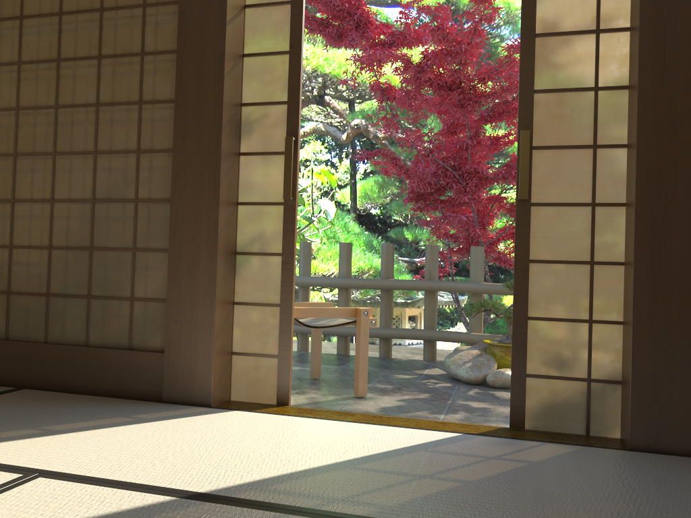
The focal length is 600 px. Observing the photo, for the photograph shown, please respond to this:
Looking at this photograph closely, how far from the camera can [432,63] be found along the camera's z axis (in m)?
5.09

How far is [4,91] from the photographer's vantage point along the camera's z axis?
3.28 m

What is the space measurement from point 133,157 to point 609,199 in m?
2.27

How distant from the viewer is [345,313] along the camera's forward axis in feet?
11.9

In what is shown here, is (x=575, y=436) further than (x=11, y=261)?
No

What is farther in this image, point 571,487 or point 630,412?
point 630,412

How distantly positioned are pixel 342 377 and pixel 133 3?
2.70 metres

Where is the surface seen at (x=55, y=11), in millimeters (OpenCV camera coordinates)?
(-1550, -1323, 3201)

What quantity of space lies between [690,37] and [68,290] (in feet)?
10.1

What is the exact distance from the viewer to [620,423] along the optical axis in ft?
8.24

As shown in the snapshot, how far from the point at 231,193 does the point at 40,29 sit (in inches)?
57.2

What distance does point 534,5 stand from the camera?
2.64m

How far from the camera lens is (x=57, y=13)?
319 centimetres

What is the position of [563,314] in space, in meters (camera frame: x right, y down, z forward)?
(0.94, 0.24, 2.58)

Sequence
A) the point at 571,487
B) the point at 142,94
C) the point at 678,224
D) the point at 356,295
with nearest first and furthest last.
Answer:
the point at 571,487
the point at 678,224
the point at 142,94
the point at 356,295

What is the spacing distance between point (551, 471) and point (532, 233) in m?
1.04

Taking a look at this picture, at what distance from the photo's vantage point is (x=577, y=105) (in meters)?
2.59

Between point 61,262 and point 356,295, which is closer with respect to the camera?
point 61,262

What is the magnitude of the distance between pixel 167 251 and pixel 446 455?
65.7 inches

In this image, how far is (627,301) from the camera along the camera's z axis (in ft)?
7.93

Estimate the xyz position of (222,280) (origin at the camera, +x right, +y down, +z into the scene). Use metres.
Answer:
(-0.59, 0.10, 2.86)

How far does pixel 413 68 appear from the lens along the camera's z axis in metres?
5.20

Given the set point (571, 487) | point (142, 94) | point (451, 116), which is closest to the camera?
point (571, 487)
